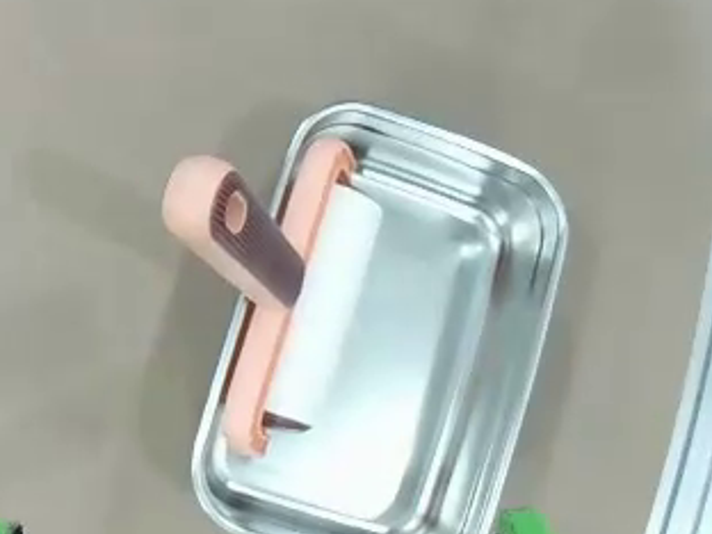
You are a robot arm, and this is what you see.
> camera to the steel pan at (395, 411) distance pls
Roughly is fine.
39 centimeters
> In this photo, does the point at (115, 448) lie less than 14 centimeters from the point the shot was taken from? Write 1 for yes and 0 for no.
0
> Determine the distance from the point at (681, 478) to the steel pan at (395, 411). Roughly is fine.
32 centimeters
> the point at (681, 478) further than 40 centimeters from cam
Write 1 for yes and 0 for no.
1
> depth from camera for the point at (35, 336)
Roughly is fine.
35 centimeters
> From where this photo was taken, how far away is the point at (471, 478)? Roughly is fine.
36 centimeters
